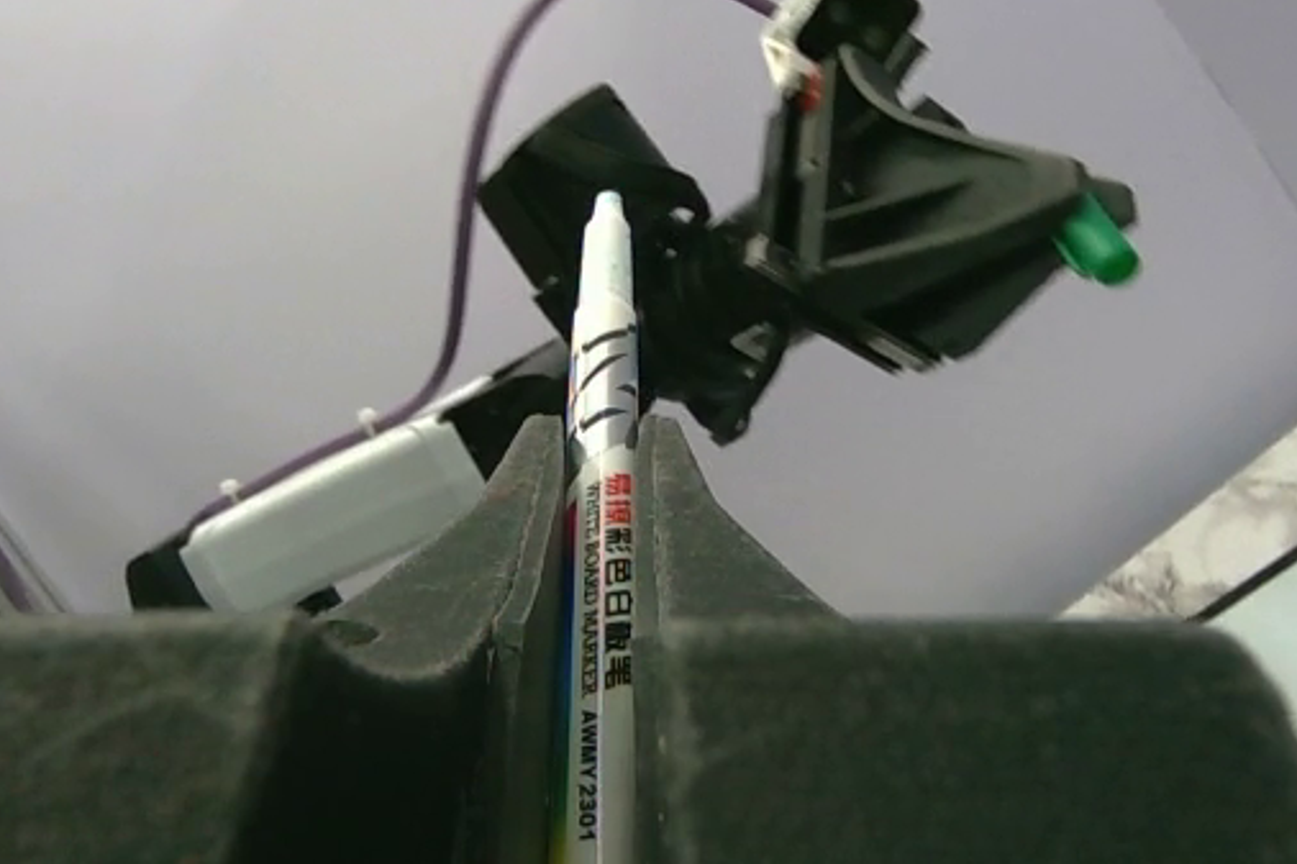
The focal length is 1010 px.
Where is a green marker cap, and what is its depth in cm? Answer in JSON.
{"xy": [1093, 242], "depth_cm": 24.8}
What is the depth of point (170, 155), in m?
0.767
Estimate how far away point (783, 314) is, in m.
0.352
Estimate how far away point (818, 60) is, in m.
0.378
